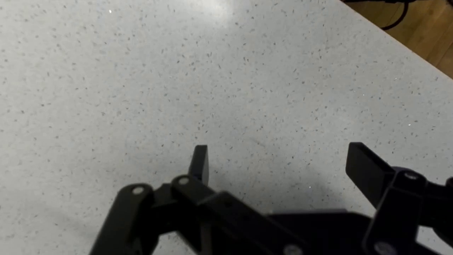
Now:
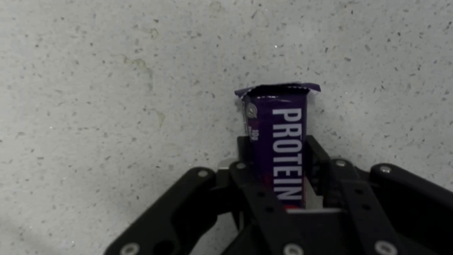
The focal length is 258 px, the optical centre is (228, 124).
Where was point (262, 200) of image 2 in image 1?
on the gripper
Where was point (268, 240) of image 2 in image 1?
on the gripper
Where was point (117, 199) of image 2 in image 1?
out of view
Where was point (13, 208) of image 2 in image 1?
out of view
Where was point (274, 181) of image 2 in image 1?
out of view
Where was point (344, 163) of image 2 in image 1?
on the gripper
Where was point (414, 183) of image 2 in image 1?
on the gripper
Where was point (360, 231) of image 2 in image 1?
on the gripper
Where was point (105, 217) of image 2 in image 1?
out of view
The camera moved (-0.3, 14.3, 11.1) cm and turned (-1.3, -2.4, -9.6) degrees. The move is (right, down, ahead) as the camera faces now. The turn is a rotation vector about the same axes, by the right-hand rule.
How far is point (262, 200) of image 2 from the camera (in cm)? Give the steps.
Match in image 1: it moves with the camera, so can't triangulate
Depth ~ 9.3 cm
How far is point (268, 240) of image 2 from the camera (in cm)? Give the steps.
Match in image 1: it moves with the camera, so can't triangulate
Depth ~ 7.2 cm
